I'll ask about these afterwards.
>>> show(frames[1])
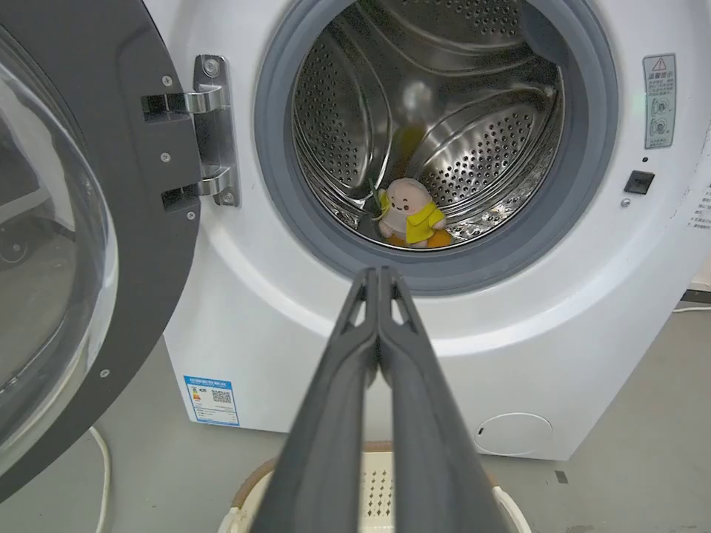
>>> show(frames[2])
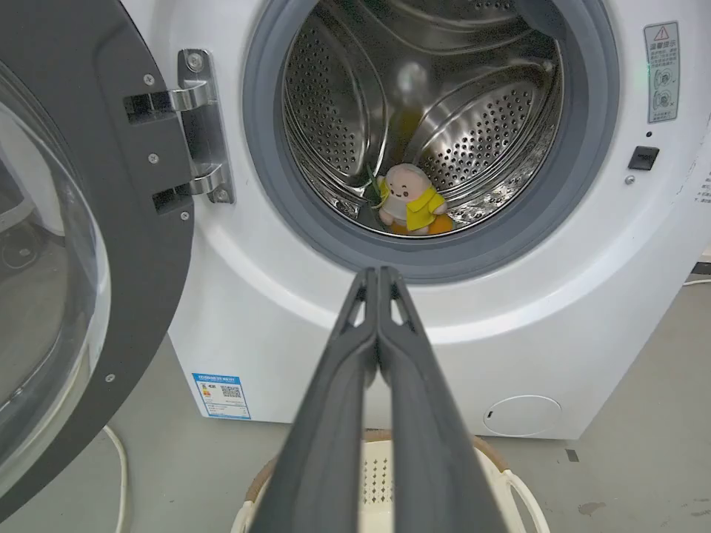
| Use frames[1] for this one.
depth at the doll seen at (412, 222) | 573 mm. |
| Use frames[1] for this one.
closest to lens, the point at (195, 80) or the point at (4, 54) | The point at (4, 54). |
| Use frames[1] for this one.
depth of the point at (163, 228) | 320 mm. |
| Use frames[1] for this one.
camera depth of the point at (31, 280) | 270 mm. |
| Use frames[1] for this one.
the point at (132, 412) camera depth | 633 mm. |
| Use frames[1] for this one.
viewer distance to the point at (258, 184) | 380 mm. |
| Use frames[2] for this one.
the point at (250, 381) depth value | 531 mm. |
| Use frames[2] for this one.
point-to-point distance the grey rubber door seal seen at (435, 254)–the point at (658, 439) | 550 mm. |
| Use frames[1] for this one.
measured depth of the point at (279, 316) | 447 mm. |
